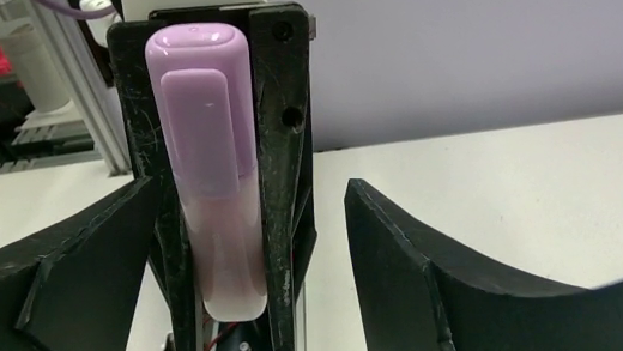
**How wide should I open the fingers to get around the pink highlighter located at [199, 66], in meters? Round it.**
about 0.02 meters

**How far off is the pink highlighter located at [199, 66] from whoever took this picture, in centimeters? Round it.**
about 10 centimeters

